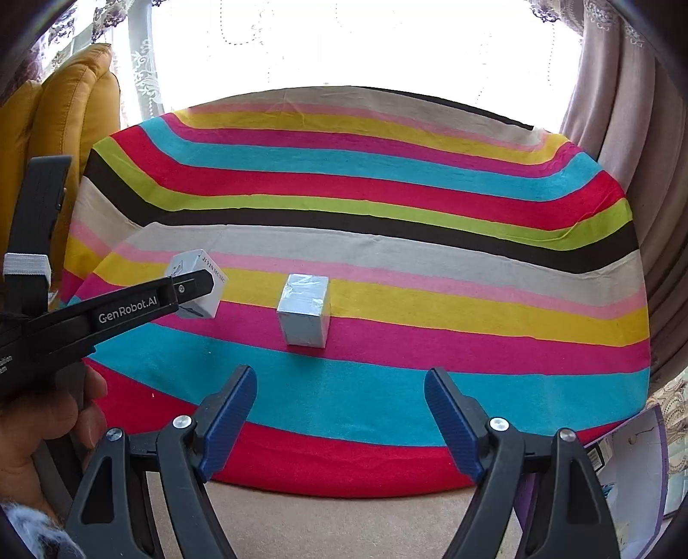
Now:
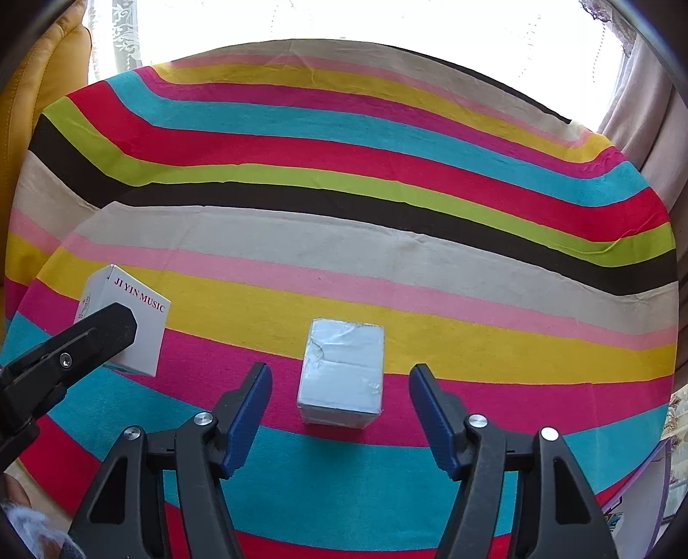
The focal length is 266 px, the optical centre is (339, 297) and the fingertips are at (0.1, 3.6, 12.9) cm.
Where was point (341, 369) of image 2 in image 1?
[303, 295]
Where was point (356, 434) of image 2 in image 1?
[320, 352]
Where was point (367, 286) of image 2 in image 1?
[333, 268]
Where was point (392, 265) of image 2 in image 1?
[353, 255]
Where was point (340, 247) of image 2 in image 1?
[317, 246]
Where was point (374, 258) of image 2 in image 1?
[340, 251]
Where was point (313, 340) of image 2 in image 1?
[287, 284]
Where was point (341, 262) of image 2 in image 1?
[317, 255]
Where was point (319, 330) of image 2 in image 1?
[292, 279]
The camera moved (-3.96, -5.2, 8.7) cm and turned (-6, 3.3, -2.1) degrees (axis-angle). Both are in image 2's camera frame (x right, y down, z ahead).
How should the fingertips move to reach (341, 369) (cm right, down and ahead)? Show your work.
In image 1: (303, 295)
Lens distortion: small
Without the rotation = (303, 295) rotated by (6, -3.3, 2.1) degrees = (288, 265)
Disparity in y = 265 − 369 = -104 px
Pixels from centre = 265 − 297 = -32 px
Depth = (focal length × move down − pixels from centre × move ahead) / disparity = (266 × (-5.2) − (-32) × 8.7) / (-104) = (-1383.2 − (-278.4)) / (-104) = -1104.8 / (-104) = 10.6 cm
Right of the camera = (x − centre x) × depth / focal length = (341 − 339) × 10.6 / 266 = 0.1 cm
Down from the camera = (y − centre y) × depth / focal length = (369 − 297) × 10.6 / 266 = 2.9 cm
Offset = (right, down, depth) − fingertips = (0.1, 2.9, 10.6) − (0.1, 3.6, 12.9) = (0.0, -0.7, -2.3) cm
Between the fingers? maybe
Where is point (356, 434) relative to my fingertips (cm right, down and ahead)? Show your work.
In image 1: (320, 352)
Lens distortion: too large to triangulate
Estimated depth ≈ 12.8 cm
Right of the camera ≈ 0.9 cm
Down from the camera ≈ 7.3 cm
Offset = (right, down, depth) − fingertips = (0.9, 7.3, 12.8) − (0.1, 3.6, 12.9) = (0.8, 3.7, -0.1) cm
Between the fingers? no
